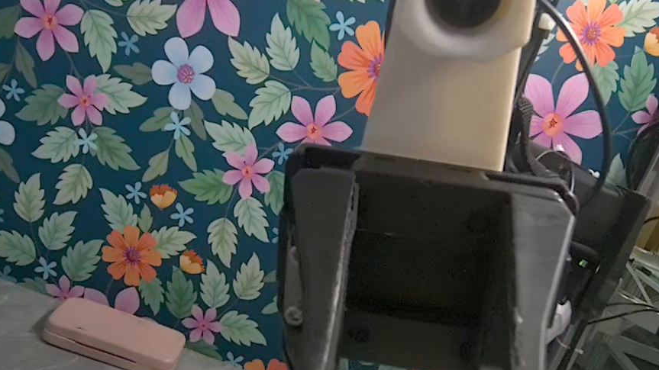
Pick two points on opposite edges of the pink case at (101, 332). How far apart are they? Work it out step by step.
True size ≈ 16.5 cm
Edges: (50, 315), (178, 358)
Size in pixels = √((178 − 50)² + (358 − 315)²) = 135 px
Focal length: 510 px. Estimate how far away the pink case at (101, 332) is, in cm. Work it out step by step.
Depth = focal length × true size / size in pixels = 510 × 16.5 / 135 = 62.3 cm
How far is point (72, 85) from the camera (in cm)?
71.7
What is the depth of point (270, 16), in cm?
68.4
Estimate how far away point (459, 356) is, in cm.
18.3
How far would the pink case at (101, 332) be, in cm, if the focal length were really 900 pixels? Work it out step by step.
Depth = focal length × true size / size in pixels = 900 × 16.5 / 135 = 110.0 cm
